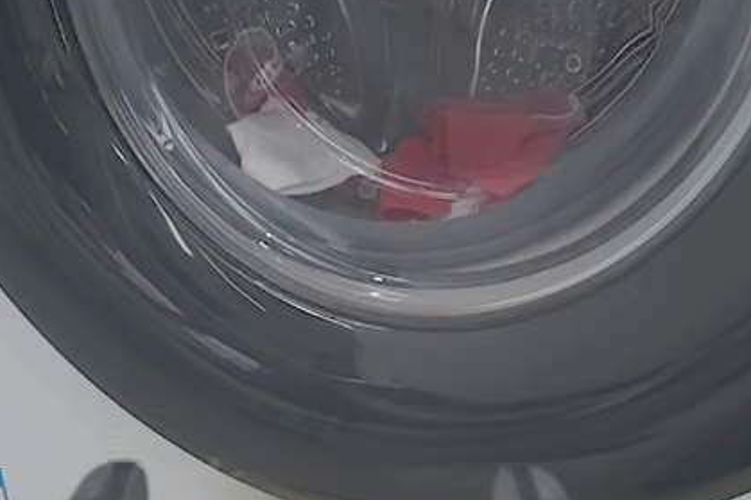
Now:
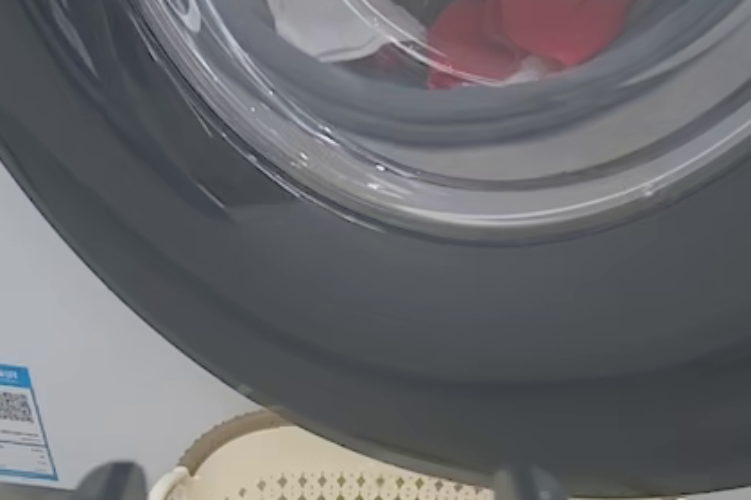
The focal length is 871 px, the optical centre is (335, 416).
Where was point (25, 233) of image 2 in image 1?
[5, 340]
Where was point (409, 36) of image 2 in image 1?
[367, 166]
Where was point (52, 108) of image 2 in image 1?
[35, 229]
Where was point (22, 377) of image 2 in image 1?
out of view
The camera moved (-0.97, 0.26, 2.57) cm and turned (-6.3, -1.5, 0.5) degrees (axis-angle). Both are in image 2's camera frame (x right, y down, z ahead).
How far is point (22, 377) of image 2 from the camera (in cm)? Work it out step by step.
Same point in image 1: out of view, so can't triangulate
Depth by eye ≈ 52.9 cm
